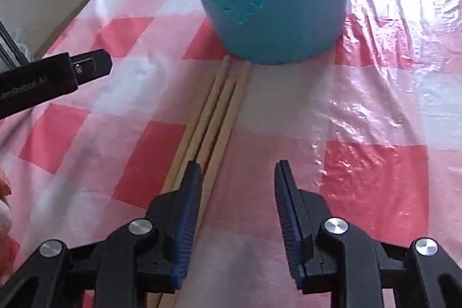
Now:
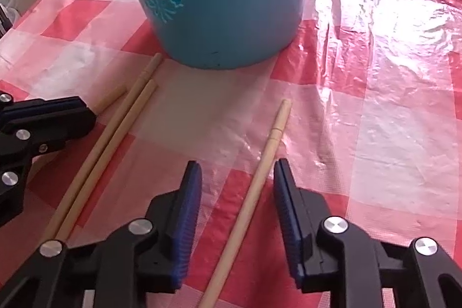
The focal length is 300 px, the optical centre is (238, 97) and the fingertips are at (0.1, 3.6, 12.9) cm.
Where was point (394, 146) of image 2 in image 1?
[447, 103]
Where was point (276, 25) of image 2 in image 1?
[334, 19]
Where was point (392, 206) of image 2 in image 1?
[458, 148]
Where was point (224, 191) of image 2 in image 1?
[326, 160]
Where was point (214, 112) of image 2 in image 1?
[296, 97]
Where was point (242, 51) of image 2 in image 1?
[309, 45]
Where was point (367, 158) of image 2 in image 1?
[429, 115]
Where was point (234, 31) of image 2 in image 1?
[304, 27]
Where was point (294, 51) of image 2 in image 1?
[347, 41]
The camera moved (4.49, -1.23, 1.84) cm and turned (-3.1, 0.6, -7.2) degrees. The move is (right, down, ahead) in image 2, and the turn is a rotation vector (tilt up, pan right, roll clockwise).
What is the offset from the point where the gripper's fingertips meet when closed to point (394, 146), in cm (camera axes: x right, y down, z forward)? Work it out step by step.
In image 1: (447, 103)
Lens distortion: too large to triangulate
Estimated depth ≈ 12.8 cm
Right of the camera ≈ 7.4 cm
Down from the camera ≈ 2.3 cm
Offset = (right, down, depth) - fingertips = (7.4, 2.3, 12.8) - (0.1, 3.6, 12.9) = (7.3, -1.3, -0.1) cm
Would closing now pinch that exact spot? no
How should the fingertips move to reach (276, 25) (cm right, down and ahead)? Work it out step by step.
In image 1: (334, 19)
Lens distortion: too large to triangulate
Estimated depth ≈ 15.8 cm
Right of the camera = (x - centre x) · depth / focal length = (276 - 238) · 15.8 / 300 = 2.0 cm
Down from the camera = (y - centre y) · depth / focal length = (25 - 97) · 15.8 / 300 = -3.8 cm
Offset = (right, down, depth) - fingertips = (2.0, -3.8, 15.8) - (0.1, 3.6, 12.9) = (1.9, -7.4, 2.9) cm
Would closing now pinch that exact spot? no
